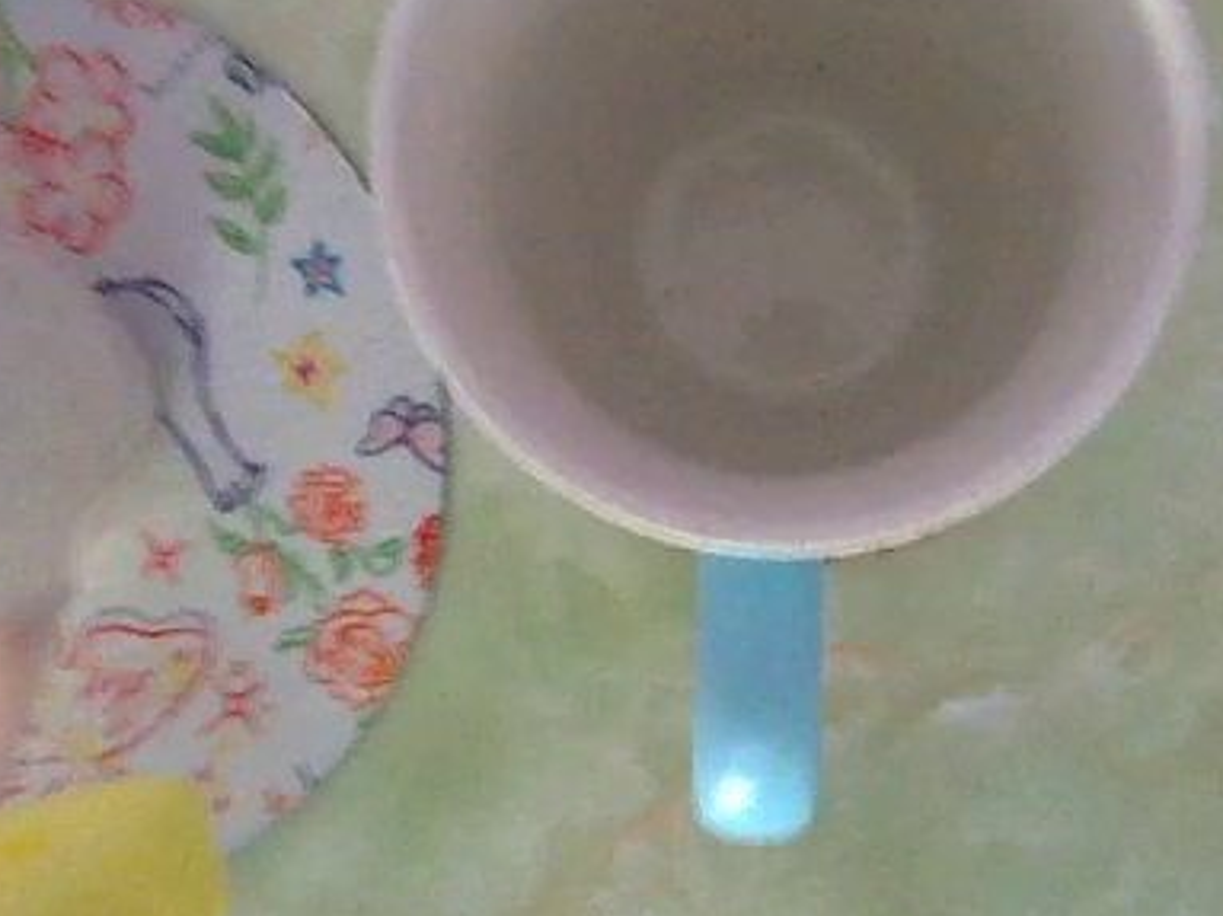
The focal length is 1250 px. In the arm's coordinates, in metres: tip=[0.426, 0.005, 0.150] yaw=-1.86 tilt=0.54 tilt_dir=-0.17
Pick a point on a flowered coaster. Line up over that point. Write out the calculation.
Flowered coaster: pixel (174, 368)
Where the gripper would land: (771, 724)
Gap right in the image ≈ -0.116 m
Gap up in the image ≈ 0.047 m
Image right, in the arm's axes = (cos(yaw), sin(yaw)) = (cos(-1.86), sin(-1.86)) = (-0.285, -0.958)
Image up, in the arm's axes = (-sin(yaw), cos(yaw)) = (0.958, -0.285)
Move = gap right × image right + gap up × image up = -0.116 × (-0.285, -0.958) + 0.047 × (0.958, -0.285) = (0.078, 0.098) m
Goal = tip + move = (0.426, 0.005) + (0.078, 0.098) = (0.504, 0.103) m
Distance to move = √(0.078² + 0.098²) = 0.125 m
Lined up already (within 0.02 m)? 0.125 ≥ 0.02, so no
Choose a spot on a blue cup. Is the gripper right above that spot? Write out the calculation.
Blue cup: pixel (780, 148)
Where the gripper would land: (771, 724)
Gap right in the image ≈ 0.000 m
Gap up in the image ≈ 0.084 m
Image right, in the arm's axes = (cos(yaw), sin(yaw)) = (cos(-1.86), sin(-1.86)) = (-0.285, -0.958)
Image up, in the arm's axes = (-sin(yaw), cos(yaw)) = (0.958, -0.285)
Move = gap right × image right + gap up × image up = 0.000 × (-0.285, -0.958) + 0.084 × (0.958, -0.285) = (0.080, -0.024) m
Goal = tip + move = (0.426, 0.005) + (0.080, -0.024) = (0.506, -0.019) m
Distance to move = √(0.080² + (-0.024)²) = 0.084 m
Lined up (within 0.02 m)? 0.084 ≥ 0.02, so no
